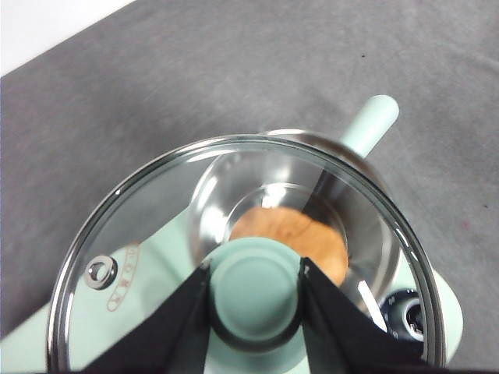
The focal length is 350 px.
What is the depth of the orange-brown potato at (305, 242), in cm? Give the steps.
Physical size ≈ 5.6 cm
Endpoints: (242, 215), (348, 261)
Size in the image = √((348 − 242)² + (261 − 215)²) = 116 px
Distance = focal length × physical size ÷ size in the image = 350 × 5.6 ÷ 116 = 16.9 cm
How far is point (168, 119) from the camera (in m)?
0.446
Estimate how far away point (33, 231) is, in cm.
38.7
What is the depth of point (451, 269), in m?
0.394
